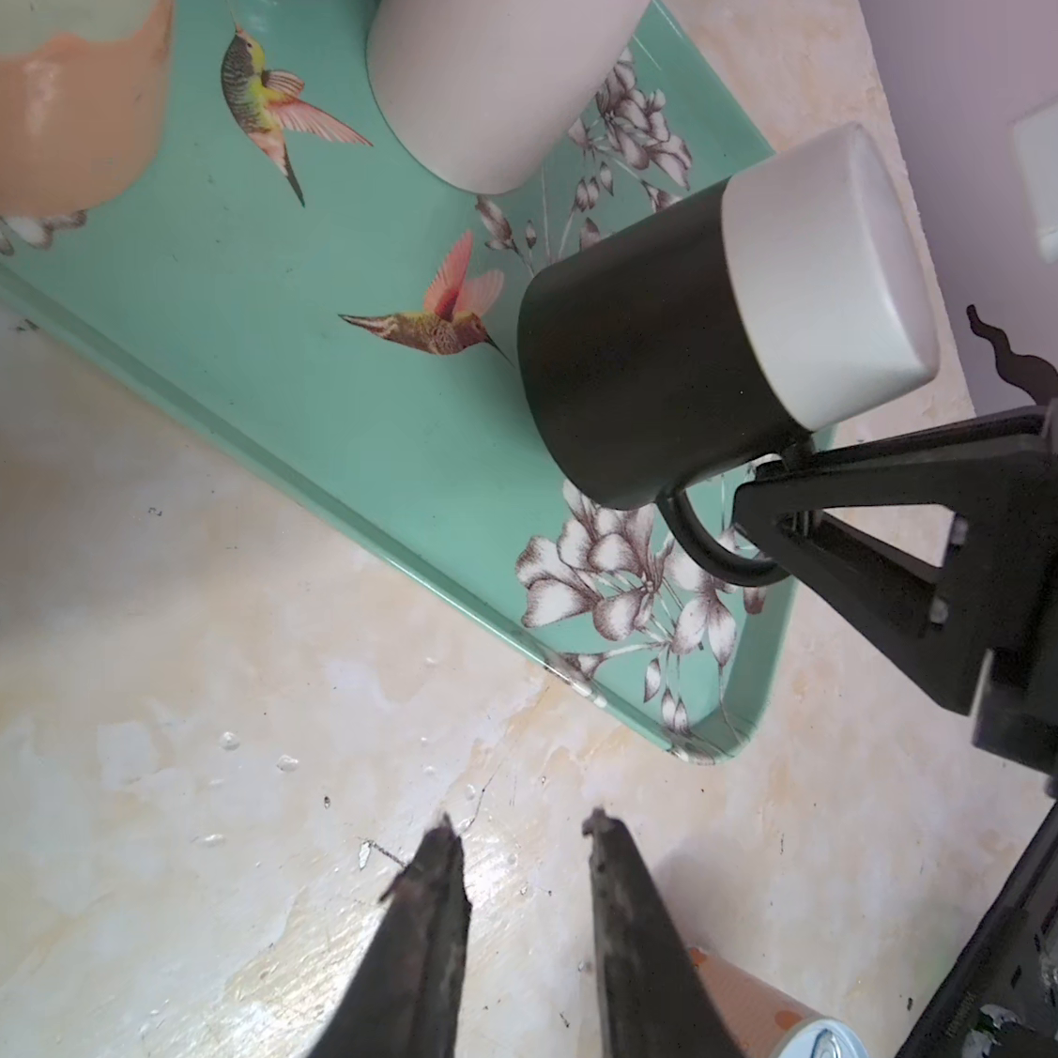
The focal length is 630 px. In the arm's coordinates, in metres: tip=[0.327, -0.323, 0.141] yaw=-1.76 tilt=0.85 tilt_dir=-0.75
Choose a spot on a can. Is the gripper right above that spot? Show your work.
Can: at (807, 1055)
Going straight down, the gripper lands at: (306, 762)
Error right in the image ≈ 0.160 m
Error up in the image ≈ -0.095 m
Image right, in the arm's axes = (cos(yaw), sin(yaw)) = (cos(-1.76), sin(-1.76)) = (-0.188, -0.982)
Image up, in the arm's axes = (-sin(yaw), cos(yaw)) = (0.982, -0.188)
Move = error right × image right + error up × image up = 0.160 × (-0.188, -0.982) + (-0.095) × (0.982, -0.188) = (-0.123, -0.139) m
Target = tip + move = (0.327, -0.323) + (-0.123, -0.139) = (0.204, -0.462) m
Distance to move = √((-0.123)² + (-0.139)²) = 0.186 m
Lined up (within 0.02 m)? 0.186 ≥ 0.02, so no
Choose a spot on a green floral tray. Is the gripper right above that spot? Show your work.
Green floral tray: at (244, 300)
Going straight down, the gripper lands at: (306, 762)
Error right in the image ≈ -0.031 m
Error up in the image ≈ 0.138 m
Image right, in the arm's axes = (cos(yaw), sin(yaw)) = (cos(-1.76), sin(-1.76)) = (-0.188, -0.982)
Image up, in the arm's axes = (-sin(yaw), cos(yaw)) = (0.982, -0.188)
Move = error right × image right + error up × image up = -0.031 × (-0.188, -0.982) + 0.138 × (0.982, -0.188) = (0.141, 0.004) m
Target = tip + move = (0.327, -0.323) + (0.141, 0.004) = (0.468, -0.319) m
Distance to move = √(0.141² + 0.004²) = 0.141 m
Lined up (within 0.02 m)? 0.141 ≥ 0.02, so no
